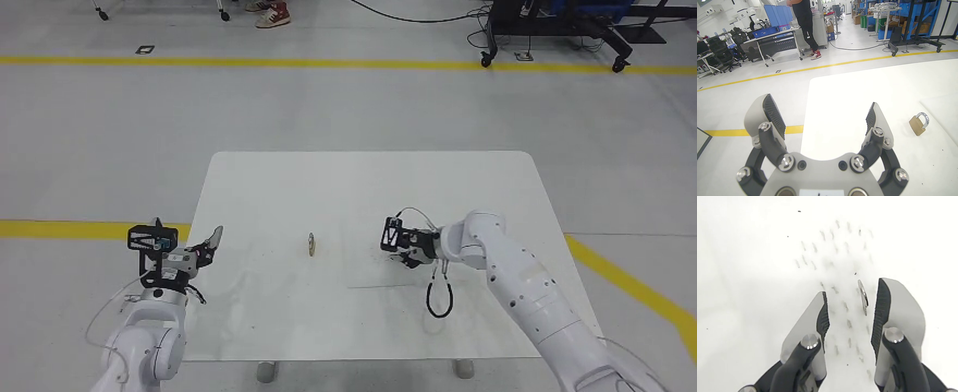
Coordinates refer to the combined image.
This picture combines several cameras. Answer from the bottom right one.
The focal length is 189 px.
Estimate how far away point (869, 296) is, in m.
0.149
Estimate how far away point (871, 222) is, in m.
0.146
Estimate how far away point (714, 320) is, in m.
0.139
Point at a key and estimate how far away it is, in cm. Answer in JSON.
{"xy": [863, 298], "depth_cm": 14.8}
